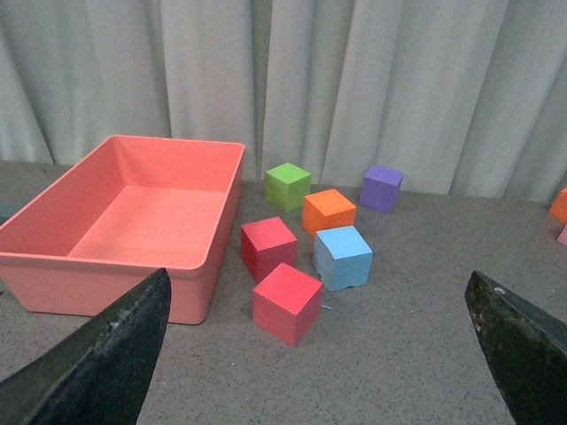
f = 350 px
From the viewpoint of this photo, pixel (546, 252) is 58.3 cm away.
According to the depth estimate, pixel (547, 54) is 56.8 cm from the camera.
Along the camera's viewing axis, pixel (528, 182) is 71.4 cm out.
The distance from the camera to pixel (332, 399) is 35.5 cm.
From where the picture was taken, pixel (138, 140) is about 62.8 cm away.
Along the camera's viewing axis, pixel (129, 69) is 62.7 cm out.
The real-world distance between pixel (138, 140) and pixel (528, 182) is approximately 76.6 cm.
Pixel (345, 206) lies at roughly 54.9 cm from the camera.
